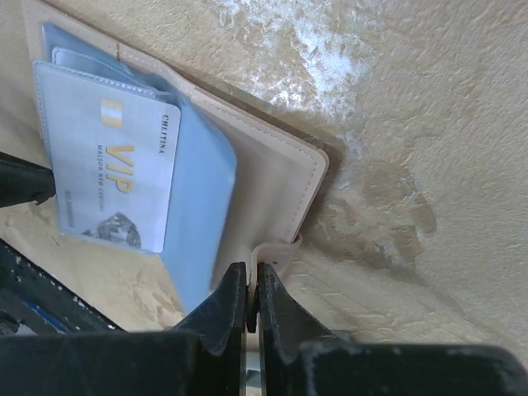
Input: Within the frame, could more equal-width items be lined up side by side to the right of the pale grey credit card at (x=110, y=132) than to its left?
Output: yes
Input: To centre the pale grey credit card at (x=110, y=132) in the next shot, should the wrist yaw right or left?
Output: left
